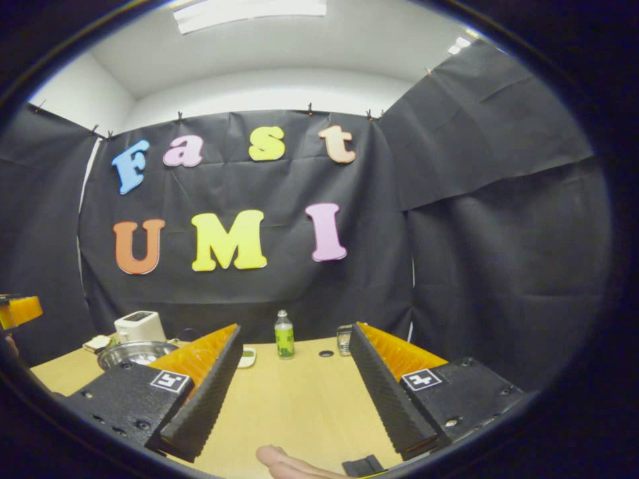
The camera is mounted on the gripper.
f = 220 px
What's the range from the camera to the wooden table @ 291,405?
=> 361 millimeters
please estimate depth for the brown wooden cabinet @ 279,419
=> no brown wooden cabinet visible
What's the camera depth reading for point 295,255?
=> 981 millimeters
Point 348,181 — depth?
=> 1098 millimeters
